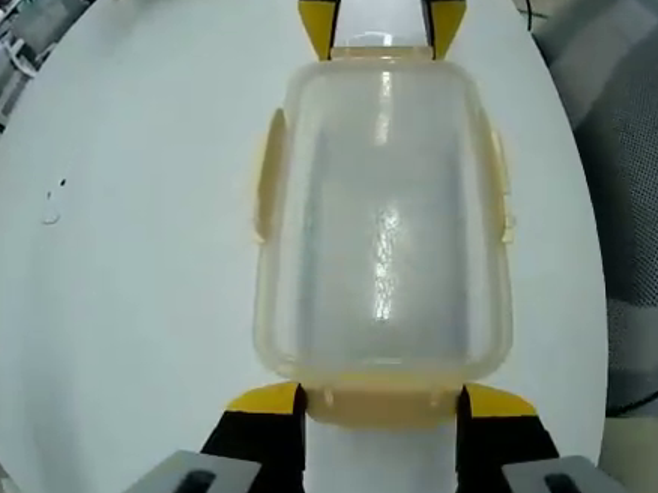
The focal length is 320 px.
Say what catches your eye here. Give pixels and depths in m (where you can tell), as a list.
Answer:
- yellow end latch (382, 396): 0.106 m
- white table (119, 242): 0.263 m
- clear plastic container (382, 227)
- yellow side latches (266, 175)

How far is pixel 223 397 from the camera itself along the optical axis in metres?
0.208

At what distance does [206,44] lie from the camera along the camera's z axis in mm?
336

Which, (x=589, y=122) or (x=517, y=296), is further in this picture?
(x=589, y=122)

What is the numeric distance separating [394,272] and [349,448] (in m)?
0.125

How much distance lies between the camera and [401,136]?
0.191 m

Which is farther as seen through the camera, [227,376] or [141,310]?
[141,310]

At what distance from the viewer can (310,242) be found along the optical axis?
18.9cm

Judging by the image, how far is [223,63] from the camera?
31.3cm

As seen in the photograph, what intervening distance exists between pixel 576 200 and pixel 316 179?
8.33 inches

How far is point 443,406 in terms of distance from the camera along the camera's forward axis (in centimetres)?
10.2

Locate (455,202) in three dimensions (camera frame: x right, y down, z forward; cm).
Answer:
(7.6, -2.7, 18.0)

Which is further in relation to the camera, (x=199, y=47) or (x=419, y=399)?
(x=199, y=47)

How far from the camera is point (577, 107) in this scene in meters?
0.239

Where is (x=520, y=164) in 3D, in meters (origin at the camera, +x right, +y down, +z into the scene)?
(0.155, -0.068, 0.221)

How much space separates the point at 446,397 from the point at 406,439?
0.351ft

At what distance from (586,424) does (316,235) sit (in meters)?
0.245

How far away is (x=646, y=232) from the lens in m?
0.165
